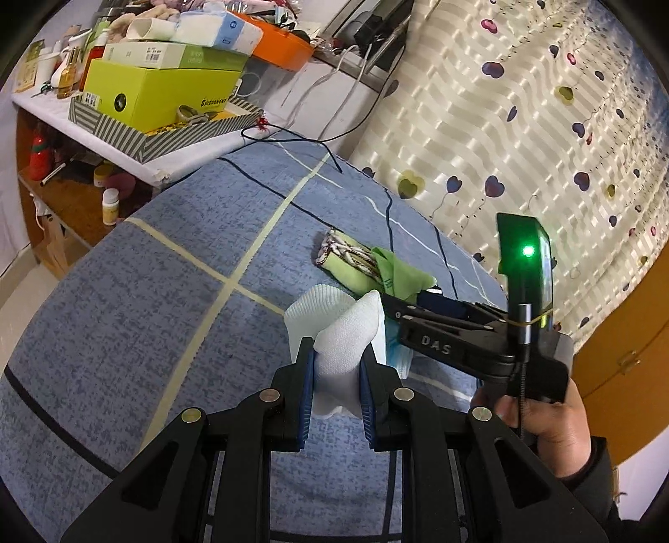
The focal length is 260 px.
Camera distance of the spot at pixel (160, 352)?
Around 12.6 cm
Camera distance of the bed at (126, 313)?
Around 12.3 cm
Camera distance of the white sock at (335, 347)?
Around 10.2 cm
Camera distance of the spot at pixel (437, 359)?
Around 14.9 cm
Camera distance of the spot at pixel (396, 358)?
Around 19.8 cm
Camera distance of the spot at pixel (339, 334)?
Around 10.4 cm
